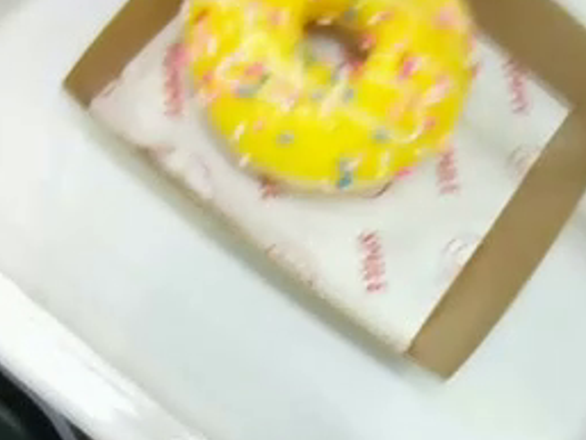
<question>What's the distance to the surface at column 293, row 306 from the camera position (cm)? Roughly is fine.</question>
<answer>approximately 25cm</answer>
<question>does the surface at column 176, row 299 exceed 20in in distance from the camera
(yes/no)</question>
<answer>no</answer>
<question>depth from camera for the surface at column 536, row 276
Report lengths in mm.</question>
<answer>approximately 254mm</answer>
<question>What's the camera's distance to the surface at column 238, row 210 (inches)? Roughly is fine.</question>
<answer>approximately 10in</answer>
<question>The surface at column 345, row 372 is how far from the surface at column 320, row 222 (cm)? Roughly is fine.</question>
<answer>approximately 5cm</answer>
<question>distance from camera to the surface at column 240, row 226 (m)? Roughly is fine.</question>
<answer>approximately 0.25m</answer>
